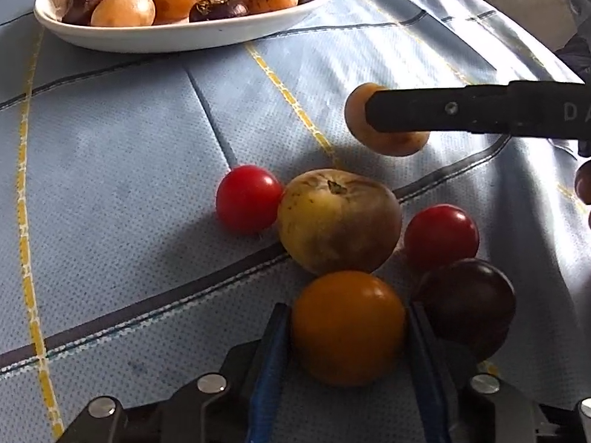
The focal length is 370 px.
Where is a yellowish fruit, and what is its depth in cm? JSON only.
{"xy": [340, 219], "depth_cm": 12.9}
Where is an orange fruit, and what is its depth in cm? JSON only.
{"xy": [347, 317], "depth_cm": 10.5}
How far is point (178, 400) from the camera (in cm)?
6.9
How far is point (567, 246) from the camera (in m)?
0.199
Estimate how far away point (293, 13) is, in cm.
20.9
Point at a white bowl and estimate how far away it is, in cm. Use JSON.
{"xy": [179, 36], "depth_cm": 17.7}
